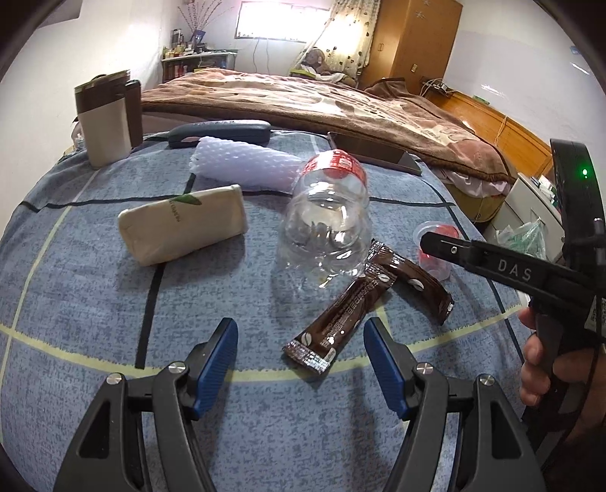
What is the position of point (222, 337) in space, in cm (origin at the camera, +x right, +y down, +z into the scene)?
(-3.6, 3.5, 10.0)

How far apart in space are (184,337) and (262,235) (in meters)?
0.10

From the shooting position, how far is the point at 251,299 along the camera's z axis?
144mm

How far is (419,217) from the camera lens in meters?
0.24

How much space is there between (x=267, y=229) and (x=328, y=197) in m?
0.07

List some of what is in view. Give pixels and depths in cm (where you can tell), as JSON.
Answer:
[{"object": "brown-and-white mug", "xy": [102, 117]}, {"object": "blue cloth", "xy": [114, 303], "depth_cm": 12.0}, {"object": "dark glasses case", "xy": [220, 133]}, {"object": "tissue pack", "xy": [186, 223], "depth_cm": 13.2}, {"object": "empty clear cola bottle", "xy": [326, 223]}, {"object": "bed", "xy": [322, 102], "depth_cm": 83.9}]

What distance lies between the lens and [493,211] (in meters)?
0.78

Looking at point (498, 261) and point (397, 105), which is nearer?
point (498, 261)

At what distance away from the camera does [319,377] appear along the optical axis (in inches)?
4.69

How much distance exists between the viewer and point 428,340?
0.14 m

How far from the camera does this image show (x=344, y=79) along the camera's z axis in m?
1.87

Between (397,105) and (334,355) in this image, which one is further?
(397,105)

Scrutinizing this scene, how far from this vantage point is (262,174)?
0.20m

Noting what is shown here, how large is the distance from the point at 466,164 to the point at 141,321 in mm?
1066

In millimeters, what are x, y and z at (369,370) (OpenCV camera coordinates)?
(41, 65, 125)

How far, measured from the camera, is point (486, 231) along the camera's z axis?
0.85 meters

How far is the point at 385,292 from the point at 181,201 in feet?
0.51

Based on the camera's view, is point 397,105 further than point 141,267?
Yes
